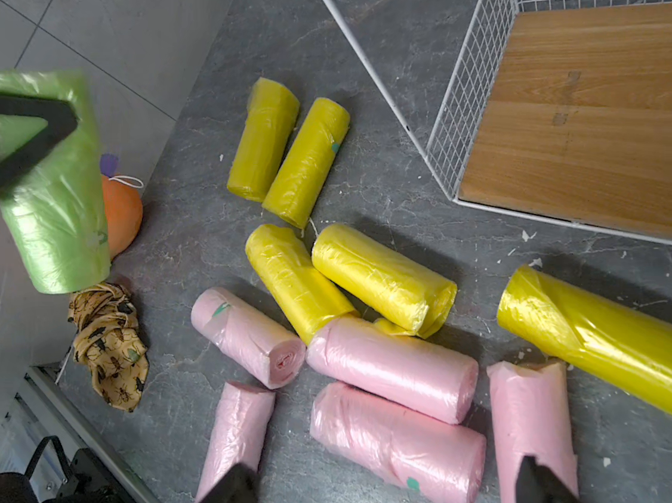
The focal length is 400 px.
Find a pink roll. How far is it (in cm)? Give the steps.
Position in the image: (425, 454)
Opposite edges: (312, 416), (482, 477)
Size in the image = √((482 - 312)² + (477 - 416)²) = 181 px
Actual size ≈ 13.8 cm
Depth = focal length × actual size / size in the image = 400 × 13.8 / 181 = 30.5 cm
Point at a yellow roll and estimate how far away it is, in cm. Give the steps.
Position in the image: (656, 360)
Opposite edges: (593, 374), (624, 307)
Size in the image = √((624 - 593)² + (374 - 307)²) = 74 px
Actual size ≈ 4.5 cm
Depth = focal length × actual size / size in the image = 400 × 4.5 / 74 = 24.3 cm
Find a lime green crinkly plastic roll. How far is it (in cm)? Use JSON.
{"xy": [51, 203], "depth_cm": 26.1}
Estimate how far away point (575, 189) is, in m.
0.326
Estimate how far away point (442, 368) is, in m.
0.301
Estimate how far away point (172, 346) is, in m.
0.499
